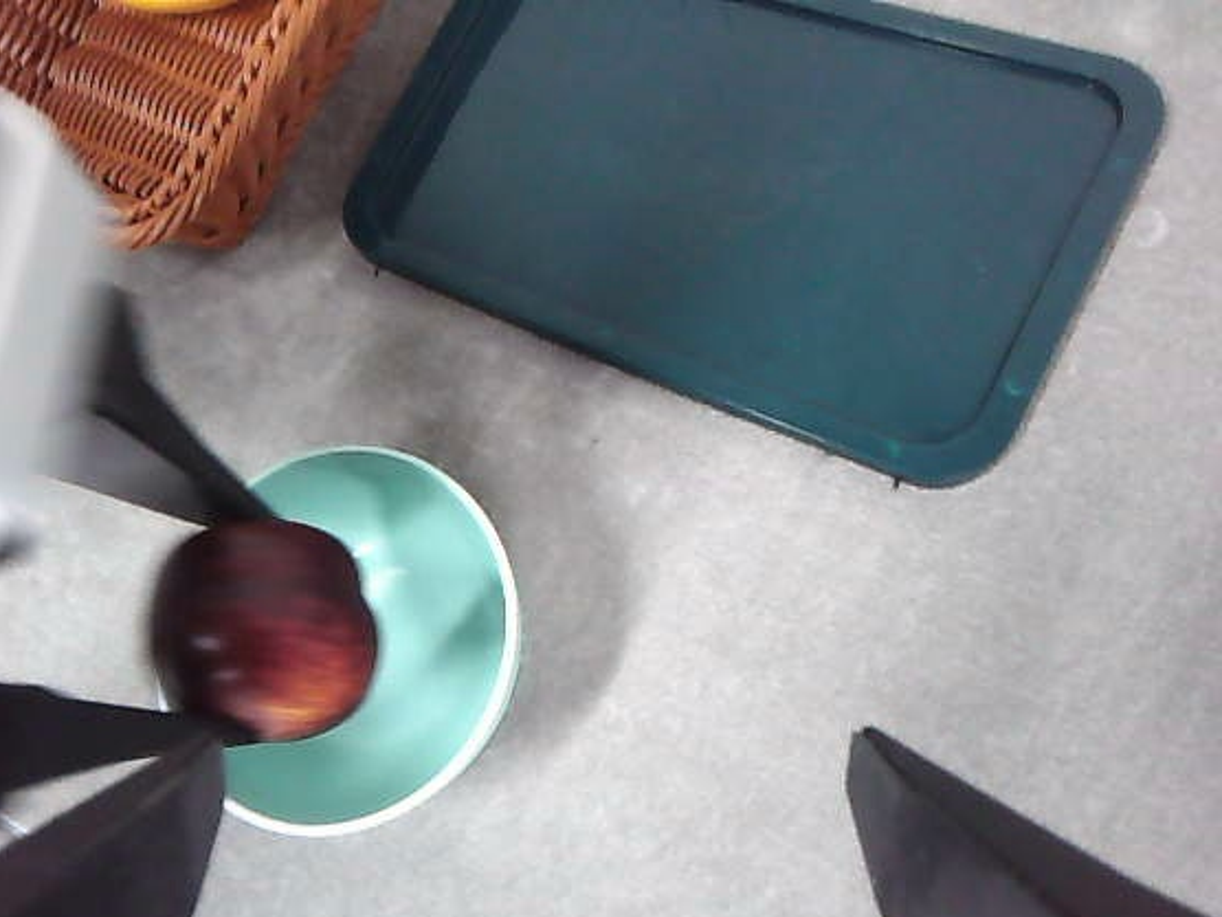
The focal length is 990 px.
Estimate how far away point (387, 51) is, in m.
0.427
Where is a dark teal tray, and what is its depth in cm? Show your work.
Pixel: (761, 210)
Edges: (433, 39), (1084, 299)
Size in the image = √((1084 − 433)² + (299 − 39)²) = 701 px
Physical size ≈ 27.3 cm
Depth = focal length × physical size ÷ size in the image = 990 × 27.3 ÷ 701 = 38.6 cm
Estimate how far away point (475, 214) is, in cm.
39.4
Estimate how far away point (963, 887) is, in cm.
9.5
